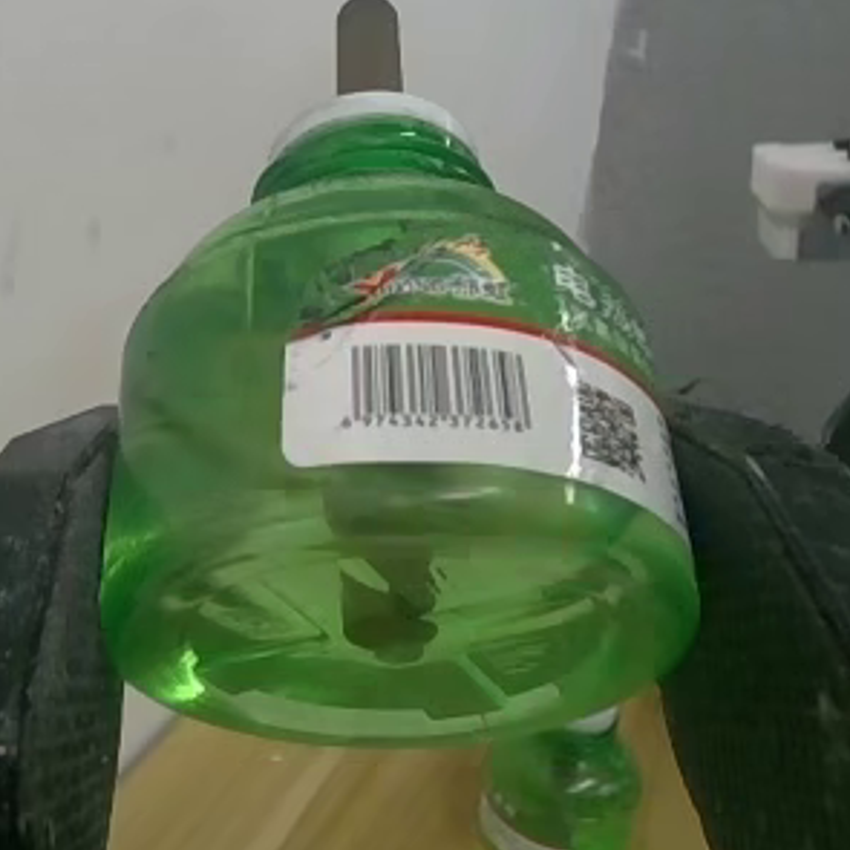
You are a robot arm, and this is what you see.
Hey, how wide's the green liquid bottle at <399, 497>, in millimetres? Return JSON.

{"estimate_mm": 39}

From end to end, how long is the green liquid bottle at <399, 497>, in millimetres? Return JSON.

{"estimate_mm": 62}

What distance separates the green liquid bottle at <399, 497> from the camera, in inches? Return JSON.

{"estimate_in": 2.7}

